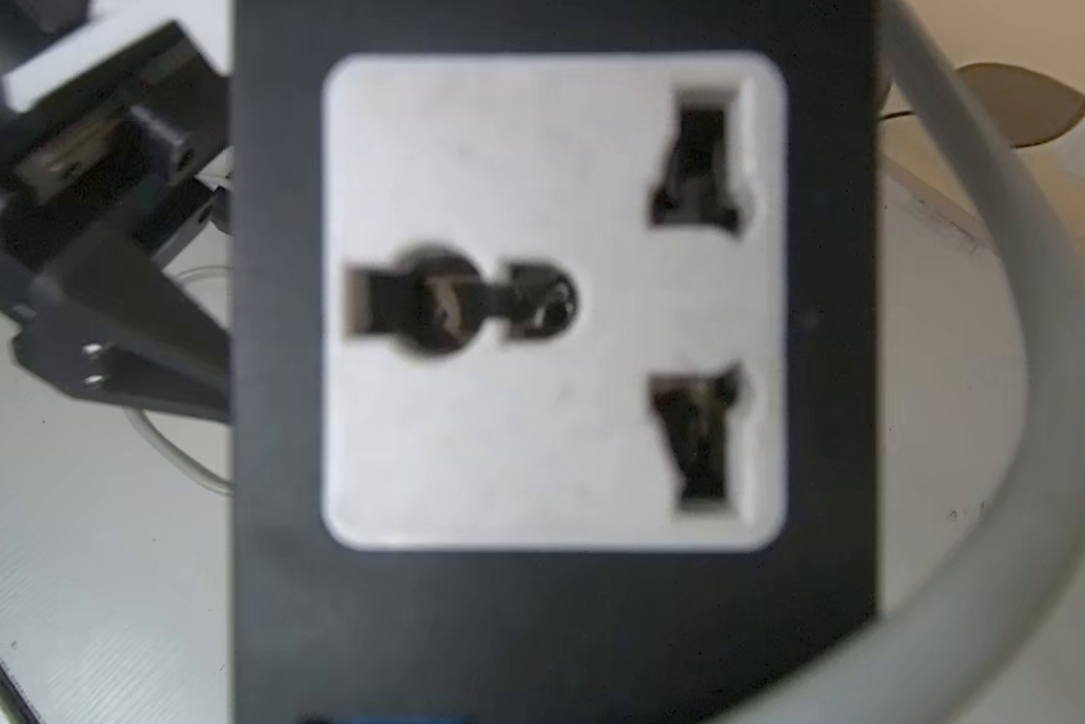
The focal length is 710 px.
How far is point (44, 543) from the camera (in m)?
0.46
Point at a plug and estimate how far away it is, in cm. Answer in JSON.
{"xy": [553, 196], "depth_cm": 6.0}
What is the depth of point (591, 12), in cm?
6.0
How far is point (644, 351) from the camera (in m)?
0.06
